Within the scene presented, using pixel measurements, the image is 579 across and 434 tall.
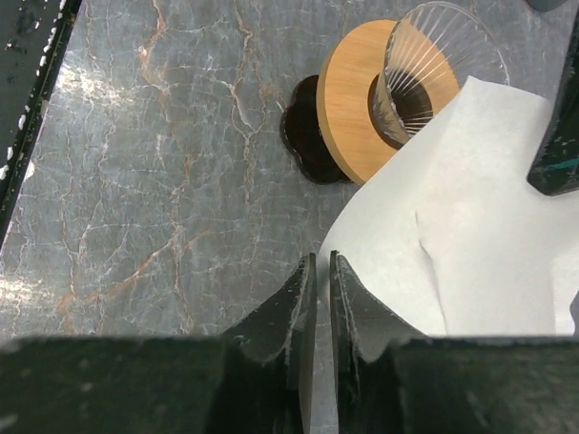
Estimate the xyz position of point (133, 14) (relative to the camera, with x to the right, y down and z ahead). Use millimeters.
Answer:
(-108, -142, 298)

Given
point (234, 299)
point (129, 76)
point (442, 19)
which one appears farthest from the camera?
point (234, 299)

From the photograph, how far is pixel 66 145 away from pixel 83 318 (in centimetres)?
11.3

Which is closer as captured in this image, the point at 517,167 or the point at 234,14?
the point at 517,167

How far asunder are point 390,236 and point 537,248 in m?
0.062

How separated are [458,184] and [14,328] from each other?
10.65 inches

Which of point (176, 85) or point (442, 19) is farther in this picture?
point (176, 85)

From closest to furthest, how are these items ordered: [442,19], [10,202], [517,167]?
[517,167]
[442,19]
[10,202]

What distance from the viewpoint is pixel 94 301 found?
284 millimetres

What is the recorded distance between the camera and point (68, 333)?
0.912ft

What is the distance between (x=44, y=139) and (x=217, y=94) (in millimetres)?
119

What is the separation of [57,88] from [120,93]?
0.120ft

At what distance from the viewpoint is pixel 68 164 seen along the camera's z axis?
28.0 centimetres

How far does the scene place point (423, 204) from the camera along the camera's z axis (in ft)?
0.538

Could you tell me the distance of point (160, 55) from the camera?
30.5 cm

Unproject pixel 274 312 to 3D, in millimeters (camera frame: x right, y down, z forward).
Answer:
(-3, 21, 92)

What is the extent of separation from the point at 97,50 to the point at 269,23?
0.433 ft

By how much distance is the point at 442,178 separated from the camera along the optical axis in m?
0.163

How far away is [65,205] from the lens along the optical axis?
0.915 feet

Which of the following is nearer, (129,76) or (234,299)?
(129,76)

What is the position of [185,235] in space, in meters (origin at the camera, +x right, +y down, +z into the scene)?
(-0.075, 0.013, 0.309)

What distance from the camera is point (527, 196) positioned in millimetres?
158

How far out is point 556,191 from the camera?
147 millimetres
